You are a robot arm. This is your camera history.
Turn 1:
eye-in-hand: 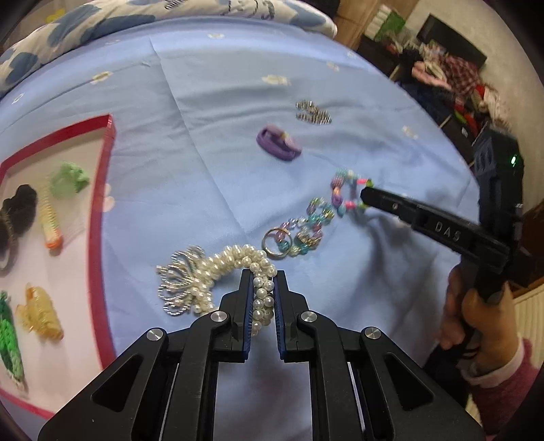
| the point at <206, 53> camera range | 320 millimetres |
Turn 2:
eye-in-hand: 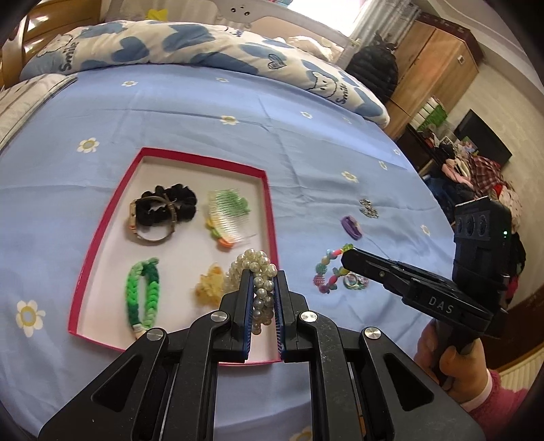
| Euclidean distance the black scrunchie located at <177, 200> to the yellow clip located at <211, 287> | 124 millimetres |
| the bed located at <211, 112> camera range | 450 millimetres |
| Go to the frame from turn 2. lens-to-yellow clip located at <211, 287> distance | 204 millimetres |
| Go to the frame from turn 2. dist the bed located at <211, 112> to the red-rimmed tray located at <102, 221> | 378 millimetres |
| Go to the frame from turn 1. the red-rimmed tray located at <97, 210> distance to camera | 130 millimetres |
